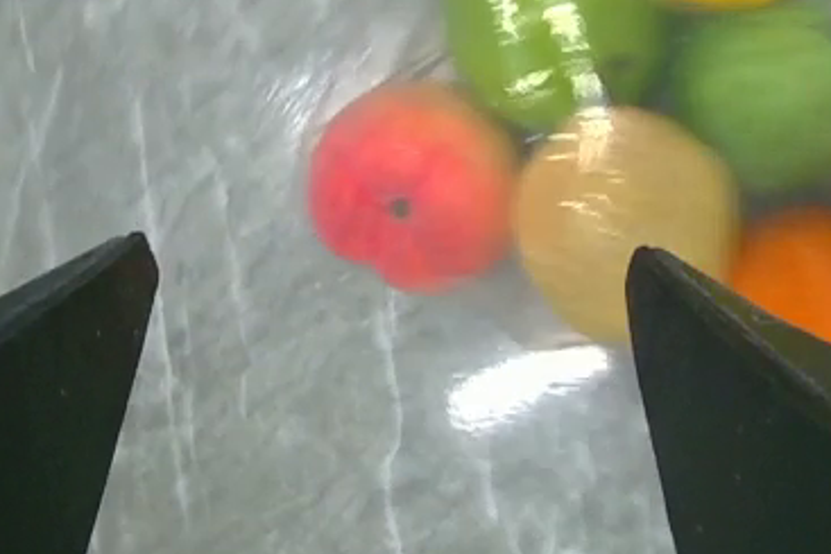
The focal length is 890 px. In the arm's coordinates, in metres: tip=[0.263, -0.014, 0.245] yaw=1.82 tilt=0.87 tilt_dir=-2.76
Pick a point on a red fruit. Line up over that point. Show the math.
Red fruit: pixel (413, 172)
Spot straight below the gripper: (480, 200)
Gap right in the picture ~ -0.023 m
Gap up in the picture ~ 0.008 m
Picture right, in the arm's axes = (cos(yaw), sin(yaw)) = (cos(1.82), sin(1.82)) = (-0.247, 0.969)
Picture up, in the arm's axes = (-sin(yaw), cos(yaw)) = (-0.969, -0.247)
Move = gap right * picture right + gap up * picture up = -0.023 * (-0.247, 0.969) + 0.008 * (-0.969, -0.247) = (-0.002, -0.024) m
Target = tip + move = (0.263, -0.014) + (-0.002, -0.024) = (0.261, -0.038) m
Distance to move = sqrt((-0.002)**2 + (-0.024)**2) = 0.024 m
Lined up to begin with (within 0.02 m)? 0.024 >= 0.02, so no
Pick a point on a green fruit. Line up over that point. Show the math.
Green fruit: pixel (553, 37)
Spot straight below the gripper: (480, 200)
Gap right in the picture ~ 0.024 m
Gap up in the picture ~ 0.055 m
Picture right, in the arm's axes = (cos(yaw), sin(yaw)) = (cos(1.82), sin(1.82)) = (-0.247, 0.969)
Picture up, in the arm's axes = (-sin(yaw), cos(yaw)) = (-0.969, -0.247)
Move = gap right * picture right + gap up * picture up = 0.024 * (-0.247, 0.969) + 0.055 * (-0.969, -0.247) = (-0.059, 0.010) m
Target = tip + move = (0.263, -0.014) + (-0.059, 0.010) = (0.204, -0.004) m
Distance to move = sqrt((-0.059)**2 + 0.010**2) = 0.060 m
Lined up to begin with (within 0.02 m)? 0.060 >= 0.02, so no
